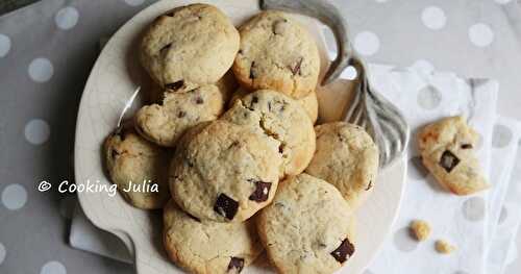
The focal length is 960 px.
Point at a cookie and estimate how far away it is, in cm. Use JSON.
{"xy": [225, 172], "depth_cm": 57.2}
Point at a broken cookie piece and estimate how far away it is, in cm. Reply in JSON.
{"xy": [452, 155], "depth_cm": 66.4}
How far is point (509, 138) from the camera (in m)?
0.688
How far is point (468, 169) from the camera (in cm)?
66.3
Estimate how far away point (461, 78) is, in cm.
68.9
